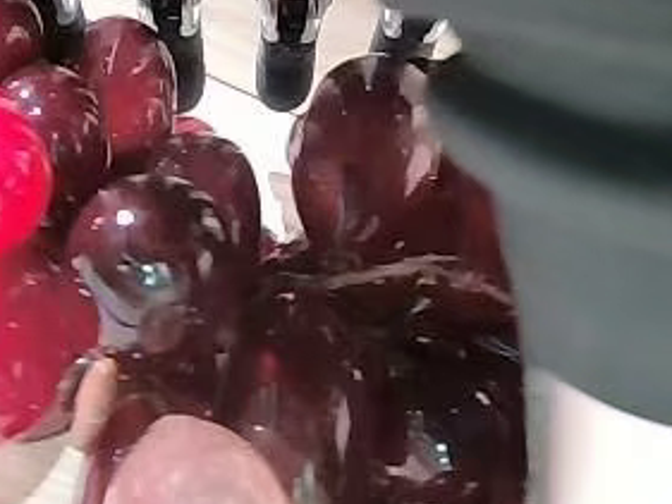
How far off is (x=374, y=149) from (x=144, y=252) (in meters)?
0.04

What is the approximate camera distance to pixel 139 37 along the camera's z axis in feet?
0.43

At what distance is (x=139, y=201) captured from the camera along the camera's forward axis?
9.3 centimetres

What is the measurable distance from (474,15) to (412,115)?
2.47 inches

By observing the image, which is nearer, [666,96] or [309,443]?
[666,96]

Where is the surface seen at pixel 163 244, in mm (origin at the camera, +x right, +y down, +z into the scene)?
(-22, -1, 94)

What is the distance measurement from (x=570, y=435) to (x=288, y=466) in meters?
0.04

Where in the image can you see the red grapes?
(168, 278)

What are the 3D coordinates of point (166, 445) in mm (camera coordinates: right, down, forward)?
(-19, 22, 83)

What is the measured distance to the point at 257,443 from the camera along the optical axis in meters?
0.09

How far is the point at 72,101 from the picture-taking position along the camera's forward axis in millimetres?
107

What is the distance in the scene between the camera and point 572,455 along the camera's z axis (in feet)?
0.23

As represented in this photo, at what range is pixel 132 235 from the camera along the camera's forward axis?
92 millimetres

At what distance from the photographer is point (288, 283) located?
11.1 cm

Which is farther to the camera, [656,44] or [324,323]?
[324,323]

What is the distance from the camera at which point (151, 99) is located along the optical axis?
12.7 centimetres
